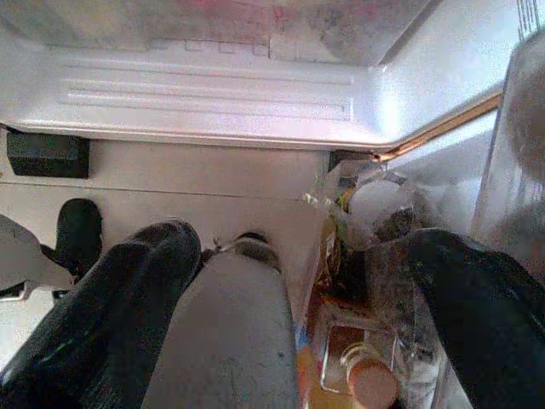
depth from camera for pixel x=454, y=19
35 cm.
Please compare pixel x=372, y=143 and pixel x=117, y=260 and say which is nearer to the camera.
Pixel x=117, y=260.
Which has the larger depth value, pixel x=394, y=155 or pixel x=513, y=344?
Pixel x=394, y=155.
Tell me which of pixel x=170, y=68 and pixel x=206, y=204 is more distant from the lens.
Pixel x=206, y=204.
